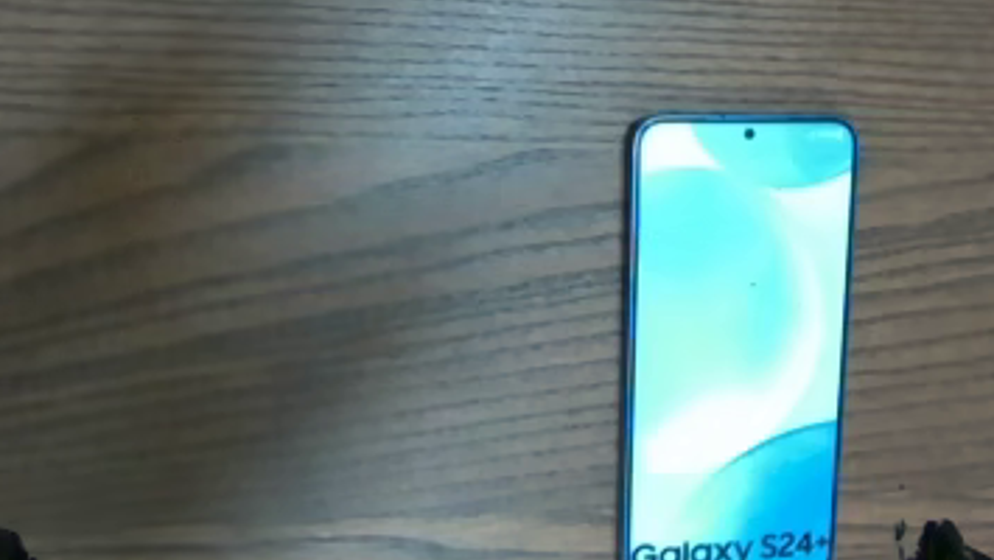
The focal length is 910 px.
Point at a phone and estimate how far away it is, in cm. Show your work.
Location: (743, 180)
Edges: (624, 351), (843, 358)
Apparent span = sqrt((843 - 624)^2 + (358 - 351)^2) = 219 px
Real span ≈ 7.5 cm
Depth = focal length * real span / apparent span = 910 * 7.5 / 219 = 31.2 cm
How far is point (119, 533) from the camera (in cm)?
27.8
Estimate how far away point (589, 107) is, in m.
0.284
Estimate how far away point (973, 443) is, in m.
0.326
